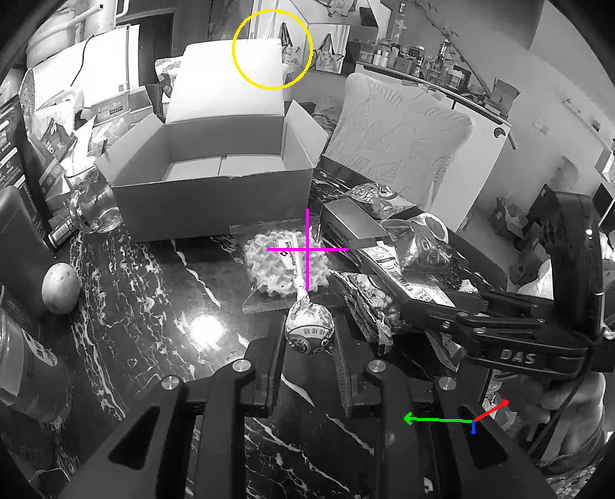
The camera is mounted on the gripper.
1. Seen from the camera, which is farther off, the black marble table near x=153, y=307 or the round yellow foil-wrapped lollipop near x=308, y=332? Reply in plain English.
Between the black marble table near x=153, y=307 and the round yellow foil-wrapped lollipop near x=308, y=332, the more distant from the lens is the black marble table.
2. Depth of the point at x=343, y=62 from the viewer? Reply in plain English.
Along the camera's viewing axis, the point at x=343, y=62 is 75.5 inches out.
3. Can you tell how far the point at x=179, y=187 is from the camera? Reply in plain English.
The point at x=179, y=187 has a depth from the camera of 8.0 inches.
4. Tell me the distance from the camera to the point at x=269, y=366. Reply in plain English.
The point at x=269, y=366 has a depth from the camera of 3.2 inches.
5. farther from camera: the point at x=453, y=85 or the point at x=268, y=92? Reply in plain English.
Comparing the point at x=453, y=85 with the point at x=268, y=92, the object at greater depth is the point at x=453, y=85.
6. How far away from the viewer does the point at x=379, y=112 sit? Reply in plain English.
The point at x=379, y=112 is at a depth of 24.5 inches.
